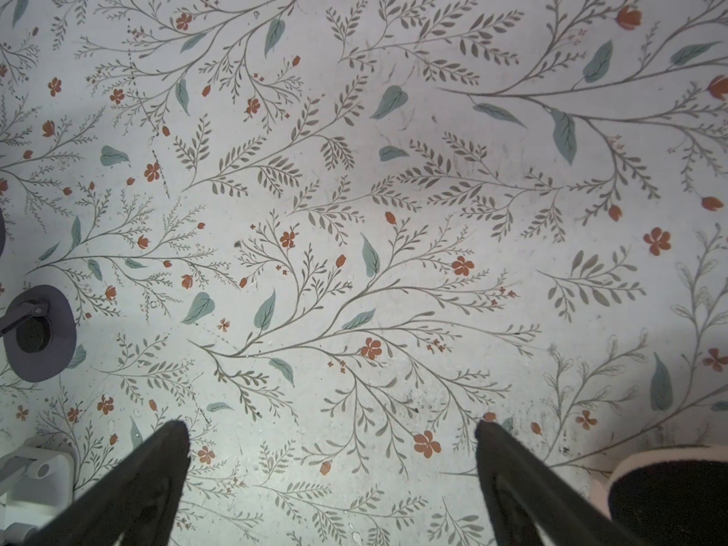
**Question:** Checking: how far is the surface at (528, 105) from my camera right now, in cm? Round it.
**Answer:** Maybe 24 cm.

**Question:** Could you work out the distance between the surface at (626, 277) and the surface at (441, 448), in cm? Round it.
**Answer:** That's roughly 17 cm.

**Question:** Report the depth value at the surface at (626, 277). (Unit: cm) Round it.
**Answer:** I'd estimate 23 cm.

